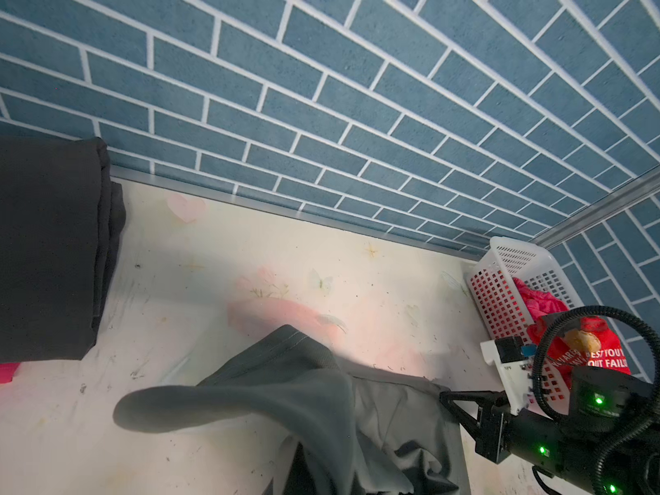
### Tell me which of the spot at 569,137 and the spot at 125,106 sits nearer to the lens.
The spot at 125,106.

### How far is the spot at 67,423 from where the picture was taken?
Roughly 0.233 metres.

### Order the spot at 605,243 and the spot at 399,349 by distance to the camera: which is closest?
The spot at 399,349.

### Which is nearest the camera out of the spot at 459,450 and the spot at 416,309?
The spot at 459,450.

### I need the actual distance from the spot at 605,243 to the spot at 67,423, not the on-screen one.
Roughly 0.993 metres.

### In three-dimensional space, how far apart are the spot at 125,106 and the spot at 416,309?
Roughly 0.538 metres.

